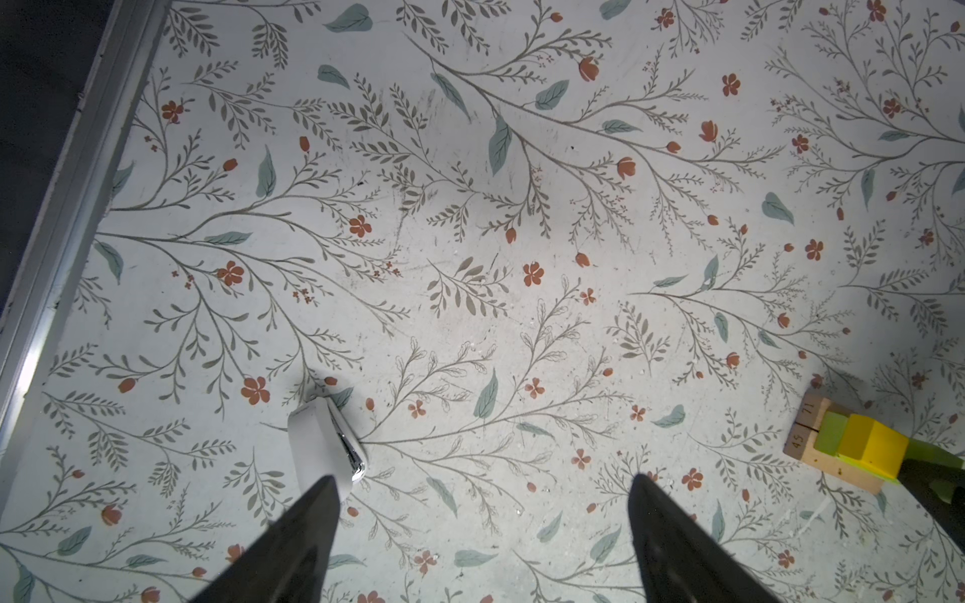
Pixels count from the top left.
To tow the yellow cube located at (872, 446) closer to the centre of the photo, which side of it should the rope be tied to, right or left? left
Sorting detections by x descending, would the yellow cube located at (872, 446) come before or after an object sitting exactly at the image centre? before
